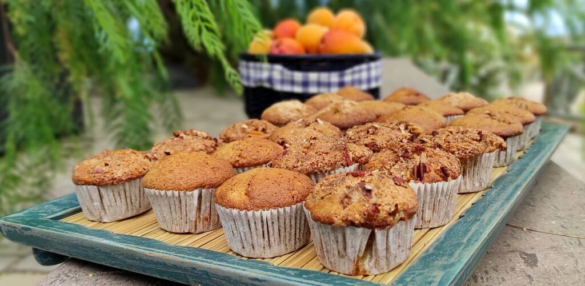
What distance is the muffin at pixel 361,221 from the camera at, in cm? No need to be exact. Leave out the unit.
59

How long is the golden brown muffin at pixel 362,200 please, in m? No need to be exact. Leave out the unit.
0.09

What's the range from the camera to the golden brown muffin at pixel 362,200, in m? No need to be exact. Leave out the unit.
0.59

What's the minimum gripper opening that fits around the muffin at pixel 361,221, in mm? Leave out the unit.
78

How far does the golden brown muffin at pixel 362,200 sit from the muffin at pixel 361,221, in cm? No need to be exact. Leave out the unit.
2

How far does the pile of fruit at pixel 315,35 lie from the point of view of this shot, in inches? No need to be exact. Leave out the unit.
42

